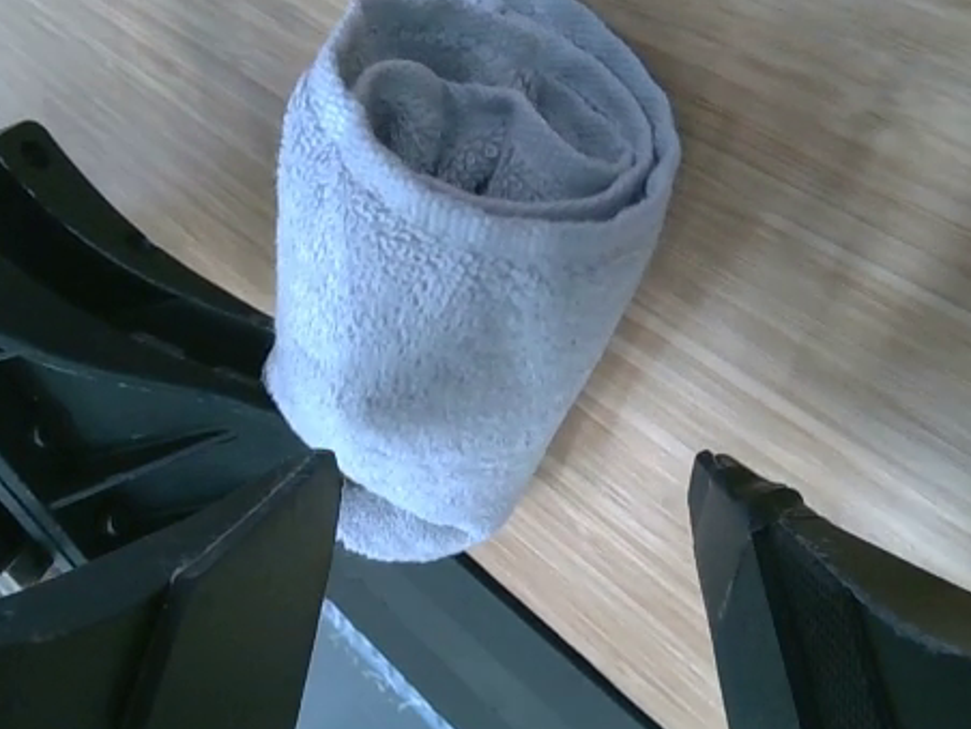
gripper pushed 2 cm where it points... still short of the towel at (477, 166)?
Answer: yes
